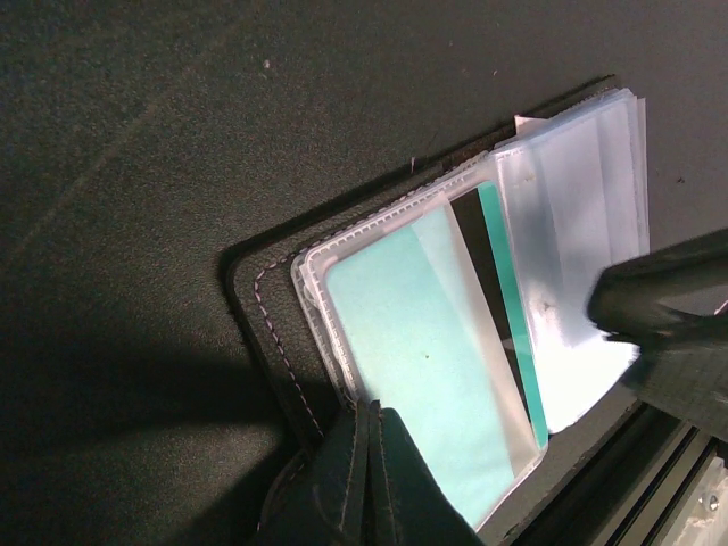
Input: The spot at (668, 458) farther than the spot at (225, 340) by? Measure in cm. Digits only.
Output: 15.7
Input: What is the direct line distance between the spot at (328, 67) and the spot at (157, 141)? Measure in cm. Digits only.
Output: 3.8
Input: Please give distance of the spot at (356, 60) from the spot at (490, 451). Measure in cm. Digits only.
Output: 10.6
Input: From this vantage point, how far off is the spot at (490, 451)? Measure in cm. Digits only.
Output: 12.5
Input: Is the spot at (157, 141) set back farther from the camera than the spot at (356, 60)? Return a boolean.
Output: false
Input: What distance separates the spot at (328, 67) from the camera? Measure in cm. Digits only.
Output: 9.0
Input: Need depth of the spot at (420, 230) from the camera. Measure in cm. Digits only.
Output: 10.2
